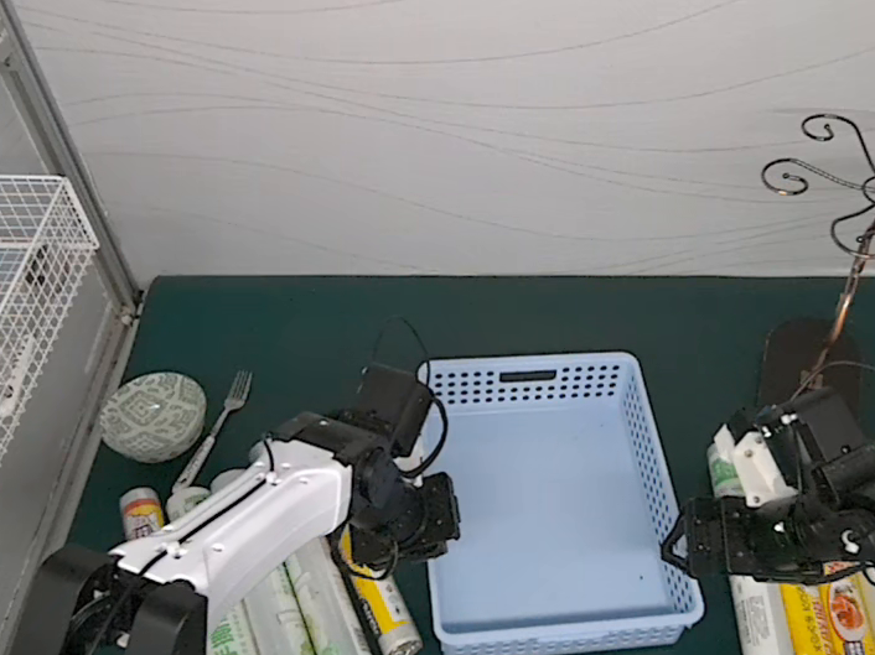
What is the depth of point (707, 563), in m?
0.751
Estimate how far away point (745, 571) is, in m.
0.732
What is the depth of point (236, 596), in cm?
53.5
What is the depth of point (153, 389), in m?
1.064
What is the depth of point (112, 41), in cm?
97.8
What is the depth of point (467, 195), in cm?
115.4
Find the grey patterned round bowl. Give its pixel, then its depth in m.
(146, 417), 1.064 m
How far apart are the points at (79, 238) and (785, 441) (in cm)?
62.7
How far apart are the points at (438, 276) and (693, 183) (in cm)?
36.5
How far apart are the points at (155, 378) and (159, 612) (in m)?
0.658
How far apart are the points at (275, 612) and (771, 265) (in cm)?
76.4
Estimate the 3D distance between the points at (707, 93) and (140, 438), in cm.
76.5
